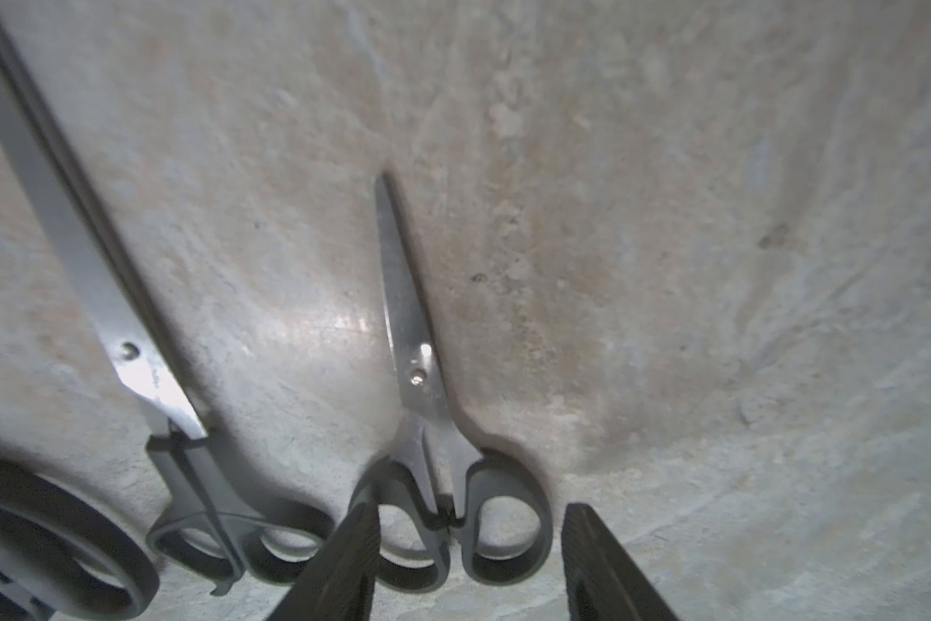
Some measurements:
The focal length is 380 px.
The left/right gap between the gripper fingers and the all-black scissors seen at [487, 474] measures 4 mm to the right.
